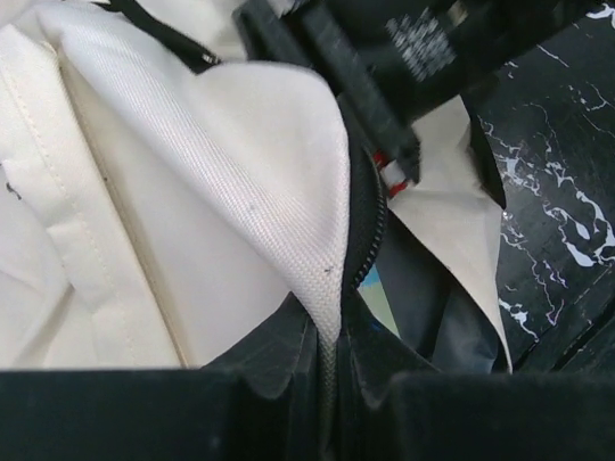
Distance from camera to the point at x=308, y=384: does it exceed 0.2 metres? no
Distance from camera to the point at x=607, y=27: does it exceed 0.17 metres? yes
Distance from camera to the point at x=392, y=32: does it exceed 0.44 metres? no
